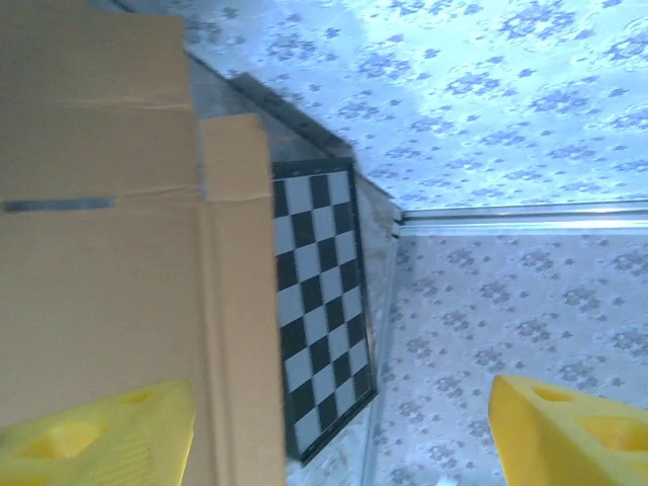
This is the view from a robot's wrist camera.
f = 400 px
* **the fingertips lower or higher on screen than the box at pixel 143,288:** lower
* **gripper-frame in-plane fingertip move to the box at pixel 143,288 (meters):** left: 0.115; down: 0.055
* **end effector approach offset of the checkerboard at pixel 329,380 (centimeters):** 31.6
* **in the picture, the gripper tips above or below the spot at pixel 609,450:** above
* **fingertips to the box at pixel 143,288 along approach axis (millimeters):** 133
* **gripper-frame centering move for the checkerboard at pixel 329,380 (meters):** left: 0.004; down: 0.307
